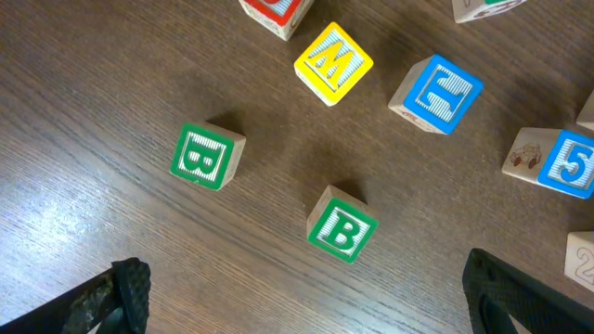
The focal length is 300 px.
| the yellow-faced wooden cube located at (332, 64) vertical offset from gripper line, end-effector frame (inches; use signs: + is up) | +2.1 |
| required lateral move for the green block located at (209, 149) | left |
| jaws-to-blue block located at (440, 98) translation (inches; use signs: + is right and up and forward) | +2.9, +1.4, +3.2 |
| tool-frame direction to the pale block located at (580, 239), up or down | down |
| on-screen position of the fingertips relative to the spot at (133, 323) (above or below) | above |
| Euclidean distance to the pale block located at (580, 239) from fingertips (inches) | 7.8 |
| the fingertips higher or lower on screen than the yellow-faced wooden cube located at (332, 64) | lower |
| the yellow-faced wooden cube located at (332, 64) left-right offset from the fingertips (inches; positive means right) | +0.7 |
